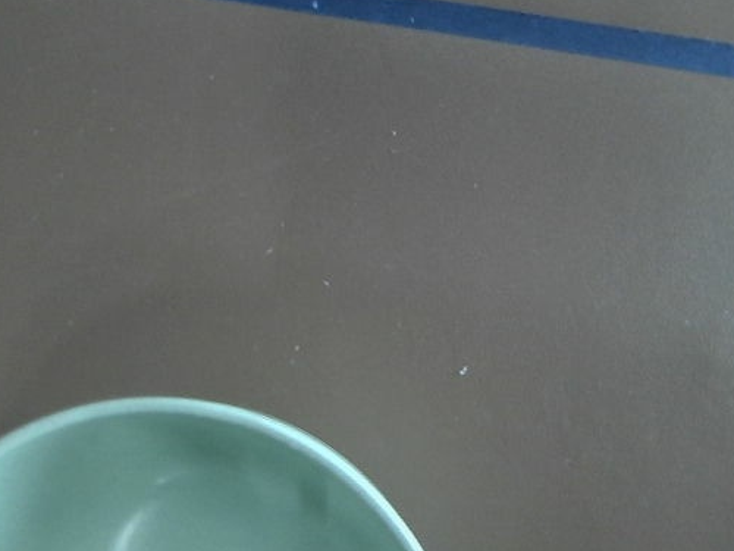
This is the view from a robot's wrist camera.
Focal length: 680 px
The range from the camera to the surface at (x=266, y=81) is 20.6 centimetres.
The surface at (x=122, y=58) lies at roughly 20.9 centimetres from the camera.
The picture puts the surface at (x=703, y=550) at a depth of 19.6 centimetres.
